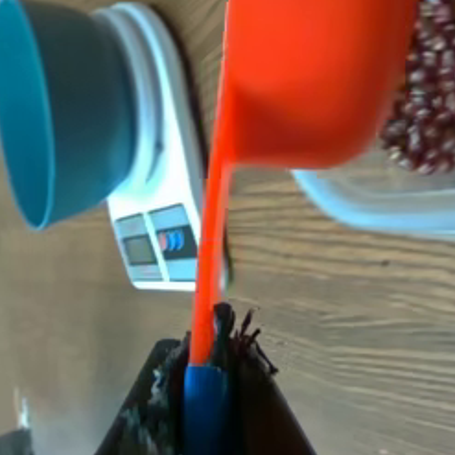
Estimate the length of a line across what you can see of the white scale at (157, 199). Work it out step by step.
True size ≈ 21.2 cm
Edge pixels: (144, 6), (163, 289)
Size in the image = sqrt((163 - 144)^2 + (289 - 6)^2) = 284 px
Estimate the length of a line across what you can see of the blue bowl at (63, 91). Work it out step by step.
True size ≈ 13.8 cm
Edge pixels: (46, 4), (83, 210)
Size in the image = sqrt((83 - 46)^2 + (210 - 4)^2) = 209 px
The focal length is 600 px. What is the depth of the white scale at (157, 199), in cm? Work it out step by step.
Distance from the camera = focal length * true size / size in the image = 600 * 21.2 / 284 = 44.8 cm
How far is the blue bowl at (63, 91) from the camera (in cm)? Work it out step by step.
Distance from the camera = focal length * true size / size in the image = 600 * 13.8 / 209 = 39.6 cm
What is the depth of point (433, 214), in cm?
16.2
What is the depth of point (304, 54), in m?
0.093
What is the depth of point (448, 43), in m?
0.193
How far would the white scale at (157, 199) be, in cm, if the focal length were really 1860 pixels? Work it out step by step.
Distance from the camera = focal length * true size / size in the image = 1860 * 21.2 / 284 = 138.8 cm
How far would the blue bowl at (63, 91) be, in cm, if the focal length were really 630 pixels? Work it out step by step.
Distance from the camera = focal length * true size / size in the image = 630 * 13.8 / 209 = 41.6 cm
